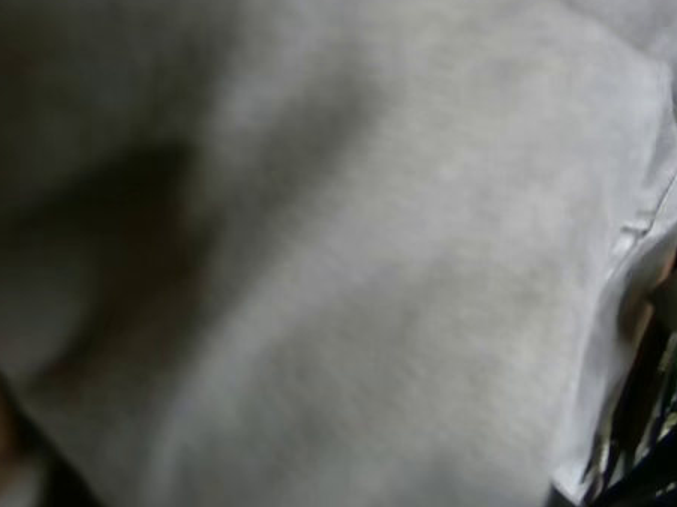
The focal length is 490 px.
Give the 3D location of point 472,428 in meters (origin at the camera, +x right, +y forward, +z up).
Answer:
(0.019, 0.070, -0.025)

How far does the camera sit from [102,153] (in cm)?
6.3

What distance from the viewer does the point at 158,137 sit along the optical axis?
64 mm

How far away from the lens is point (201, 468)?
6.5cm

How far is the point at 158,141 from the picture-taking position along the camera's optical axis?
0.064m

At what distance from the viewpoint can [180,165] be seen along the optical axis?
0.213 ft

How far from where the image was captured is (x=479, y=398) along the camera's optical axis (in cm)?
7.0

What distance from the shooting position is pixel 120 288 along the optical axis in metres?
0.066

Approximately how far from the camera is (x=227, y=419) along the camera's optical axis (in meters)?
0.066

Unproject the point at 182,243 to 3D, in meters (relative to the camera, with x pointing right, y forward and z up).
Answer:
(-0.020, 0.065, 0.001)

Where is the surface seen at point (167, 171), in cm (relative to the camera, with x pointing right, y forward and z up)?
(-2.2, 6.5, 1.1)

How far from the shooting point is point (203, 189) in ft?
0.214
